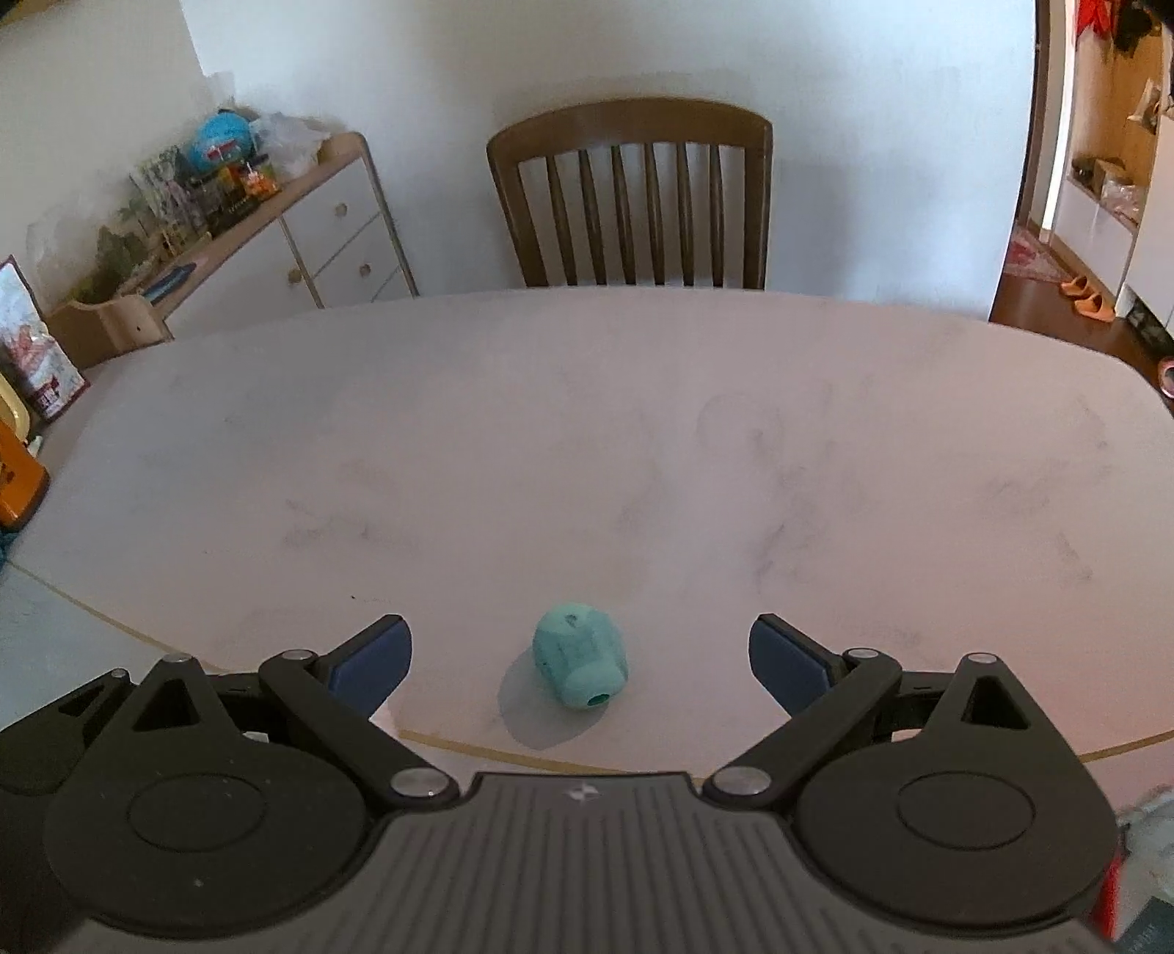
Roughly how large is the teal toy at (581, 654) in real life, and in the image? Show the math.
Physical size ≈ 3.2 cm
Edge pixels: (536, 668), (623, 642)
Size in pixels = √((623 - 536)² + (668 - 642)²) = 91 px
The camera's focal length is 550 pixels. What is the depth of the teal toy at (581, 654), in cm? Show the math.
Depth = focal length · physical size / size in pixels = 550 · 3.2 / 91 = 19.3 cm
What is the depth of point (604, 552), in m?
0.229
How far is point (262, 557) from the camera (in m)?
0.257
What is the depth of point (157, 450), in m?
0.348
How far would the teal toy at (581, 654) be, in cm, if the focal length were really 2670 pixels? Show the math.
Depth = focal length · physical size / size in pixels = 2670 · 3.2 / 91 = 93.9 cm
